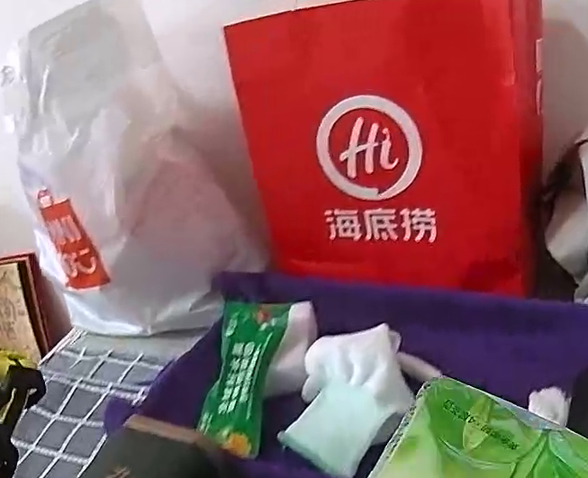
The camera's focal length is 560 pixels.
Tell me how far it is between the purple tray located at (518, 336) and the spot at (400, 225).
128 millimeters
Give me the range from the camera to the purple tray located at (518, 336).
398 millimeters
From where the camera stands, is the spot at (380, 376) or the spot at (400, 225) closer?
the spot at (380, 376)
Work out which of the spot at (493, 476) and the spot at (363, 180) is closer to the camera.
the spot at (493, 476)
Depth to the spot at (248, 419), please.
368 millimeters
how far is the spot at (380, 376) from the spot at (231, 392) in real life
115 millimeters
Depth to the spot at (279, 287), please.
507 millimeters
